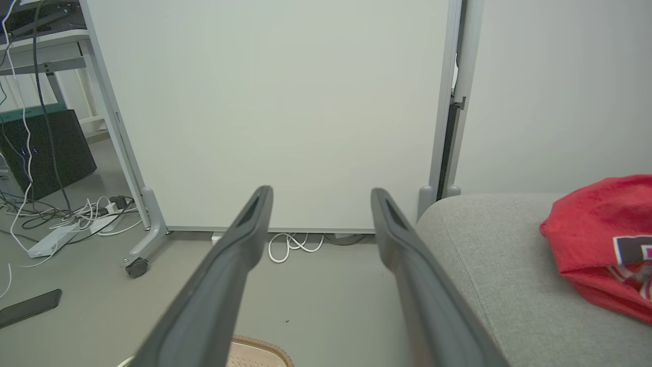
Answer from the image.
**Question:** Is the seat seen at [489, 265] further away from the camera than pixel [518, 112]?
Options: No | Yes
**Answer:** No

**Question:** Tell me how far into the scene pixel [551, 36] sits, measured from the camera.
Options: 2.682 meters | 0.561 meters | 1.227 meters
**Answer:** 0.561 meters

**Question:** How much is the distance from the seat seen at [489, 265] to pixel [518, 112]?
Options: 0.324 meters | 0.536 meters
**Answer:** 0.536 meters

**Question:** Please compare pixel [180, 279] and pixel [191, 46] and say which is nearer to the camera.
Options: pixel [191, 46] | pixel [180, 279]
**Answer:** pixel [191, 46]

